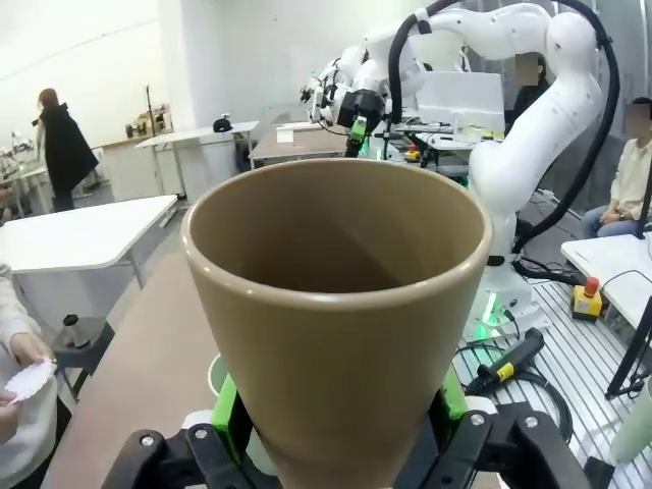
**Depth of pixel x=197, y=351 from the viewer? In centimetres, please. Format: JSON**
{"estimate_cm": 58.0}

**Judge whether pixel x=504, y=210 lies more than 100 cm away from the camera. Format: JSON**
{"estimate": false}

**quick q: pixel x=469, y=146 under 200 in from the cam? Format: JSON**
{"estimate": true}

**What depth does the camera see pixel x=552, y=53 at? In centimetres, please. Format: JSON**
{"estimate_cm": 54.2}

